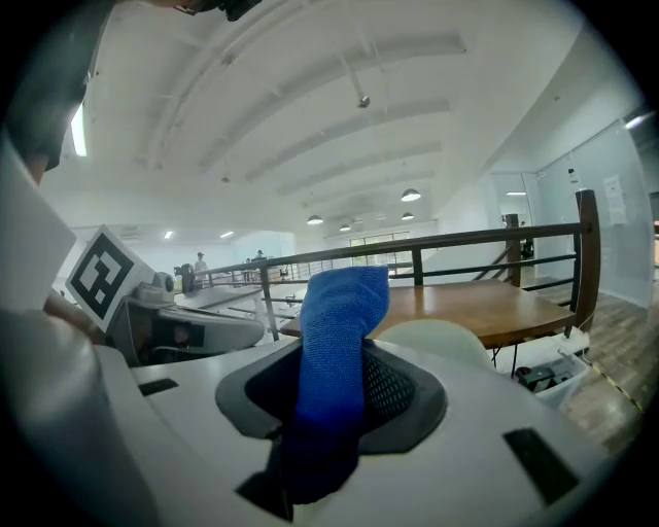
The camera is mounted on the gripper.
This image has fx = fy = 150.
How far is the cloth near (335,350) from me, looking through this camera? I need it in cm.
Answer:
About 8 cm
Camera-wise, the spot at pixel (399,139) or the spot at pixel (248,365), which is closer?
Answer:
The spot at pixel (248,365)
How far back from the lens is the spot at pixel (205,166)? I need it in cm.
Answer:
About 272 cm
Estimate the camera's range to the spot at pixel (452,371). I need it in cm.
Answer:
About 5 cm
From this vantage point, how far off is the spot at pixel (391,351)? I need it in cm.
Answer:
About 8 cm
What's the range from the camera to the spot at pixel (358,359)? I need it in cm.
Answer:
About 8 cm
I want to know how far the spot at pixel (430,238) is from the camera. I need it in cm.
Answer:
About 85 cm
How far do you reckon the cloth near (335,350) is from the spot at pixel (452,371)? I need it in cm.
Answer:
About 6 cm
